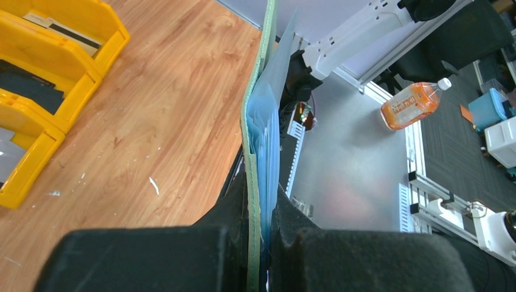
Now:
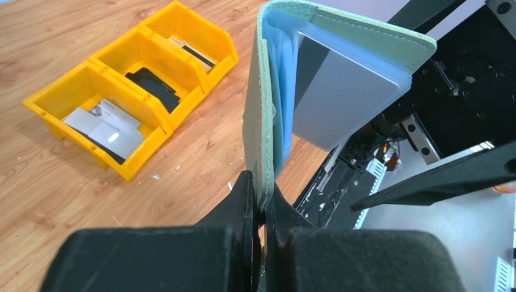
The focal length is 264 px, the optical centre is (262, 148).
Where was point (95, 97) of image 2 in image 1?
out of view
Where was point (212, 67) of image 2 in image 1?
[98, 48]
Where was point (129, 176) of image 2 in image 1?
[16, 202]
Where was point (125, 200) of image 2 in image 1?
[18, 232]
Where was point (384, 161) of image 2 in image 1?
[302, 121]
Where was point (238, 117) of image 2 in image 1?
[145, 103]
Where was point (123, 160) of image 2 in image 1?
[2, 184]
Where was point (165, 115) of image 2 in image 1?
[47, 118]
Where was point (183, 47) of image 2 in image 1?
[50, 26]
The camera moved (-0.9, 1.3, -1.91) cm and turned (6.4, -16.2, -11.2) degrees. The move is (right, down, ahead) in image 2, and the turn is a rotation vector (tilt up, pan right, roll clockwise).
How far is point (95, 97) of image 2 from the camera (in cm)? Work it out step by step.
Same point in image 1: out of view, so can't triangulate
Depth by eye: about 48.8 cm
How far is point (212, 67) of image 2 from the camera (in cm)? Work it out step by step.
Same point in image 1: (98, 48)
Lens distortion: small
With the camera's turn undone = (98, 48) rotated by (-6.4, 16.2, 11.2) degrees = (207, 70)
Shift in x = 207 - 212 = -5 px, too small to triangulate
Depth by eye: about 60.8 cm
